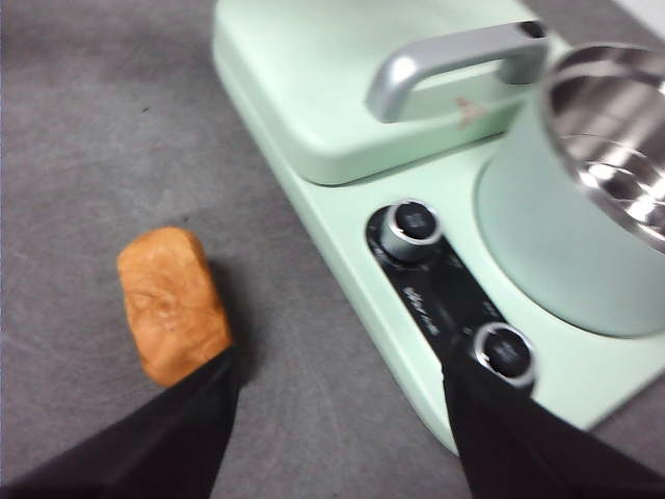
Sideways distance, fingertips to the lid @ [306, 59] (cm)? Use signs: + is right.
-2.3
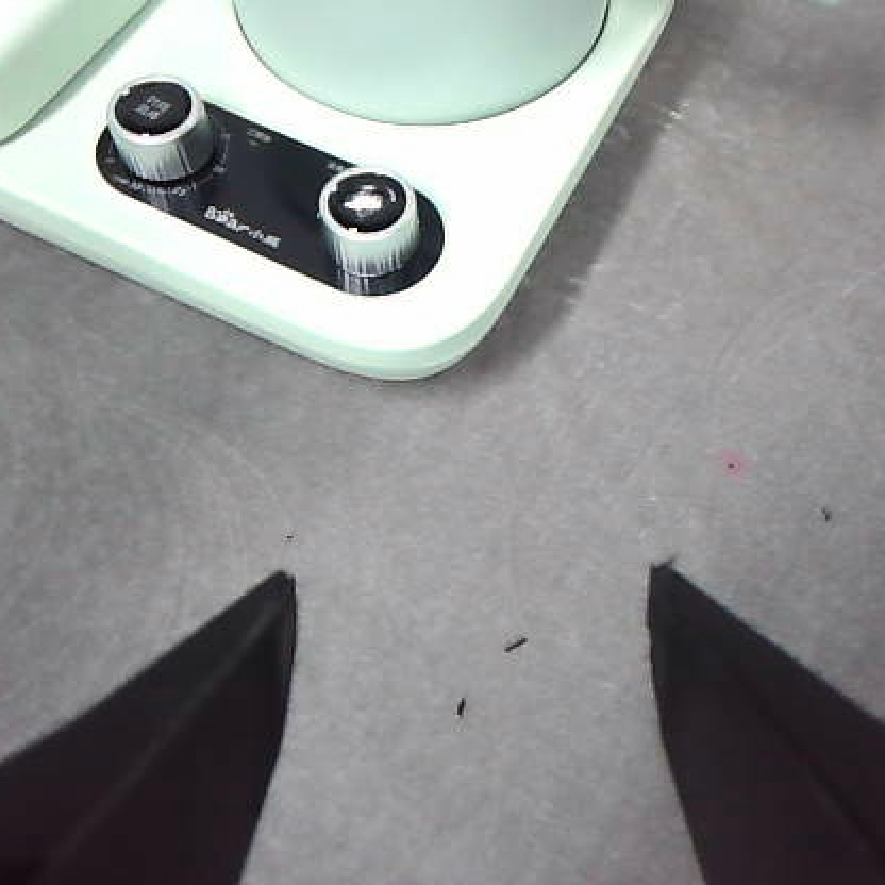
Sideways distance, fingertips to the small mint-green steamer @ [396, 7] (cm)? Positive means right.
-2.4
